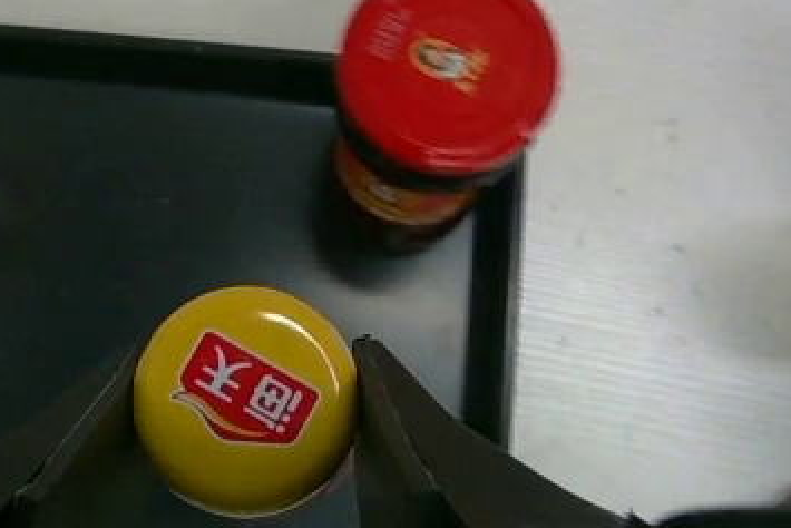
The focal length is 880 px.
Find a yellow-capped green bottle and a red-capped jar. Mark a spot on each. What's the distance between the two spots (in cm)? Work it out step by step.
Yellow-capped green bottle: pixel (243, 395), depth ≈ 12.2 cm
Red-capped jar: pixel (446, 76), depth ≈ 25.9 cm
Gap in the image plane ≈ 9.0 cm
Depth gap = 25.9 − 12.2 = 13.7 cm
Straight-line distance = √(gap in the image plane² + depth gap²) = √(9.0² + 13.7²) = 16.4 cm
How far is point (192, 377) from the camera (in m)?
0.123
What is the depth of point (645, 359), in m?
0.375
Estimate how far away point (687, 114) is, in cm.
39.6
